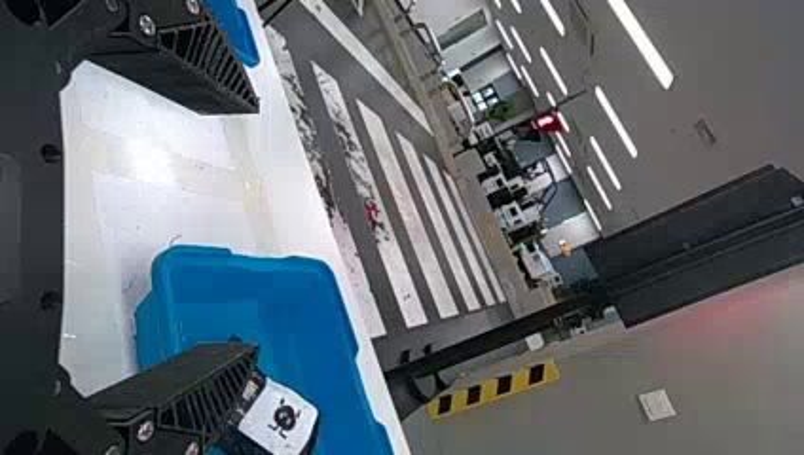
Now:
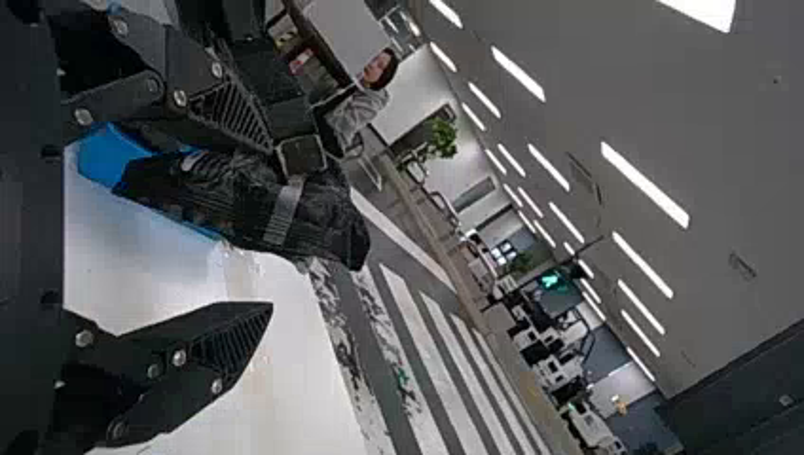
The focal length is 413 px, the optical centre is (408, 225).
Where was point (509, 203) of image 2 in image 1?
[499, 43]
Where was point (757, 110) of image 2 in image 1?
out of view
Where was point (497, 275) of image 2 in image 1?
[475, 121]
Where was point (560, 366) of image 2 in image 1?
[520, 212]
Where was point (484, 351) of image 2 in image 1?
[452, 193]
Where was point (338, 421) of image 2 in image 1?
[317, 233]
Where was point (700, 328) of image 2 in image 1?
[652, 187]
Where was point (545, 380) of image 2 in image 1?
[504, 222]
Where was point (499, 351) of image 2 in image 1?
[466, 193]
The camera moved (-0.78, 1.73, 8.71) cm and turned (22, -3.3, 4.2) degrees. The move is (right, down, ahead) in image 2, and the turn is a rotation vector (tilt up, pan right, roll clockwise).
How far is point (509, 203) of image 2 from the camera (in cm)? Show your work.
In image 1: (499, 43)
Lens distortion: small
Corrected for the turn = (499, 43) rotated by (-22, 3.3, -4.2) degrees = (508, 205)
Parallax in y = 205 − 203 = 2 px, too small to triangulate
Estimated depth ≈ 780.8 cm
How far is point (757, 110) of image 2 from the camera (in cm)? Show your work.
In image 1: out of view, so can't triangulate
Estimated depth ≈ 244.9 cm
